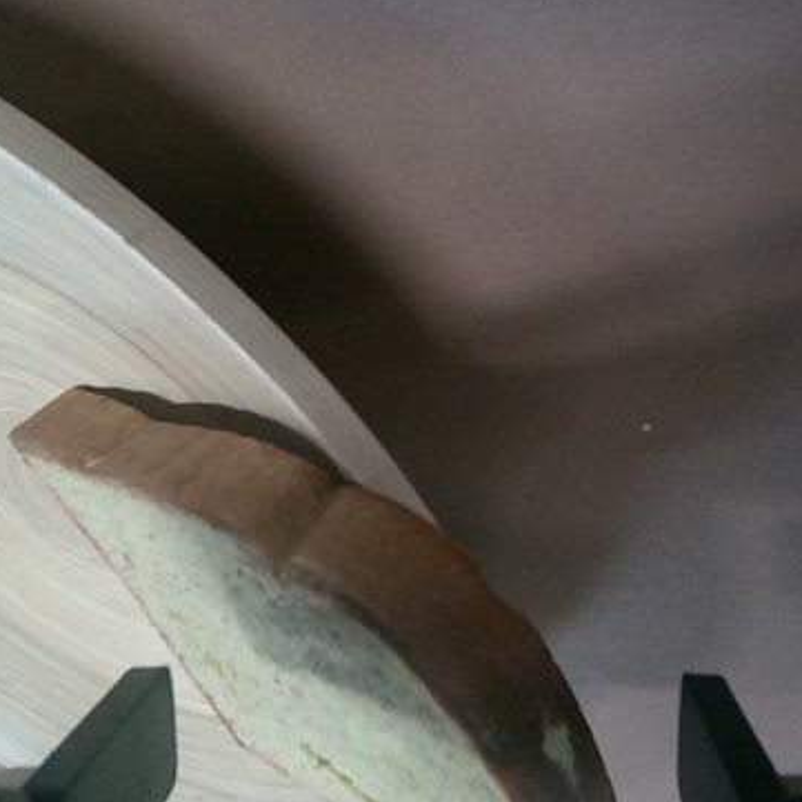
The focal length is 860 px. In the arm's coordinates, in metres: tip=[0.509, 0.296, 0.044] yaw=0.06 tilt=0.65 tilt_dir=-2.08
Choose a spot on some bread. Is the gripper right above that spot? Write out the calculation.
Bread: pixel (345, 638)
Where the gripper would land: (435, 694)
Offset right in the image ≈ -0.006 m
Offset up in the image ≈ 0.034 m
Image right, in the arm's axes = (cos(yaw), sin(yaw)) = (cos(0.06), sin(0.06)) = (0.998, 0.060)
Image up, in the arm's axes = (-sin(yaw), cos(yaw)) = (-0.060, 0.998)
Move = offset right * image right + offset up * image up = -0.006 * (0.998, 0.060) + 0.034 * (-0.060, 0.998) = (-0.008, 0.034) m
Goal = tip + move = (0.509, 0.296) + (-0.008, 0.034) = (0.501, 0.330) m
Length of the move = sqrt((-0.008)^2 + 0.034^2) = 0.035 m
Lined up (within 0.02 m)? 0.035 >= 0.02, so no
